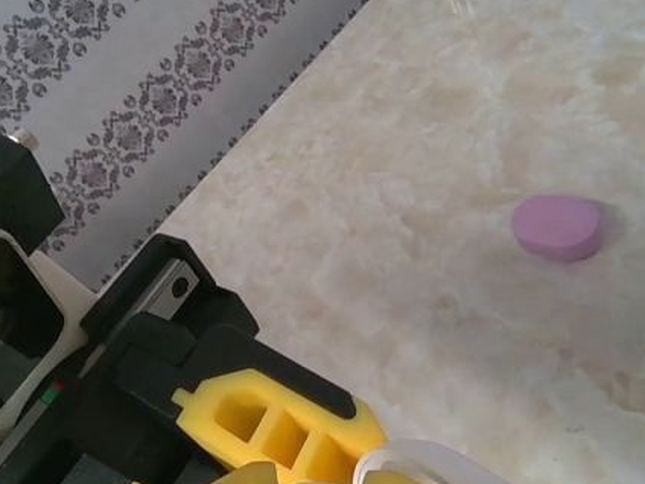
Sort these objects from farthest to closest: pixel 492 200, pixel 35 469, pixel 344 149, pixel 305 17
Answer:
1. pixel 305 17
2. pixel 344 149
3. pixel 492 200
4. pixel 35 469

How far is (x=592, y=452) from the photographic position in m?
0.34

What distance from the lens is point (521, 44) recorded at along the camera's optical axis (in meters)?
0.57

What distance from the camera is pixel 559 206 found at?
1.366 feet

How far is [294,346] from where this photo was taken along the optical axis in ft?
1.62

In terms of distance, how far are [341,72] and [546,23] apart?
0.736ft

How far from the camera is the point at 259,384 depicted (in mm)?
130

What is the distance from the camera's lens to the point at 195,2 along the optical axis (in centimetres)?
69.4

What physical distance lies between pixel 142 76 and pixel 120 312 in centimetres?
59.3

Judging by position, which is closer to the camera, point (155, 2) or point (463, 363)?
point (463, 363)

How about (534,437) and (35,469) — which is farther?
(534,437)

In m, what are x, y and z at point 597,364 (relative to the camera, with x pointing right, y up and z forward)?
(0.170, -0.076, 0.366)

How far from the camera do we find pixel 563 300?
401 millimetres

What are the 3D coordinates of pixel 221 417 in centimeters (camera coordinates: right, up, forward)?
(-2.2, -3.8, 12.8)

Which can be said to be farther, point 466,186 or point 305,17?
point 305,17

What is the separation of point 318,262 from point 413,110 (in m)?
0.18

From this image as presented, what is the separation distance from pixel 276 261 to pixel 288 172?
0.372ft

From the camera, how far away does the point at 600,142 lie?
1.512 feet

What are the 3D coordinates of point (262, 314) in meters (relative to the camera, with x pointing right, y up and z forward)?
(-0.054, -0.065, 0.532)

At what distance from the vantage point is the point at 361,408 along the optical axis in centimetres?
12.9

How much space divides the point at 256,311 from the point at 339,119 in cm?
23.0

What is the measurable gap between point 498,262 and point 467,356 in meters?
0.08

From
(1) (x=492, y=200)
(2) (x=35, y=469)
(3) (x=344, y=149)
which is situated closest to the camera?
(2) (x=35, y=469)
